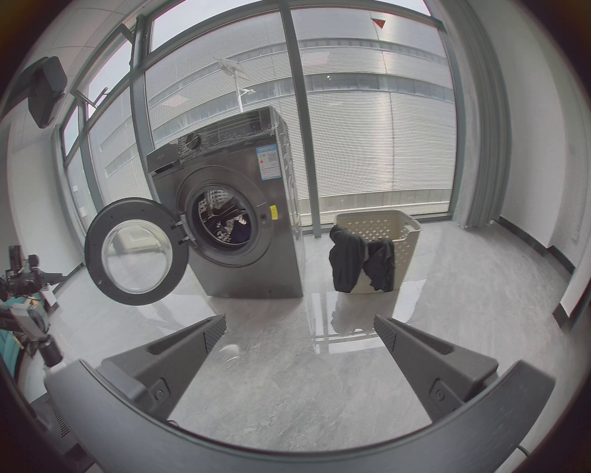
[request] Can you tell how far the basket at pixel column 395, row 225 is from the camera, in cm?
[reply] ~78.5 cm
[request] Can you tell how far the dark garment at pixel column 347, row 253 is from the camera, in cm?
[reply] ~59.7 cm
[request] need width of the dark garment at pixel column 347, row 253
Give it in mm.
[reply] ~142 mm
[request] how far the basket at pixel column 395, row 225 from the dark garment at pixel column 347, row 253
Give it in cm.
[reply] ~40.7 cm
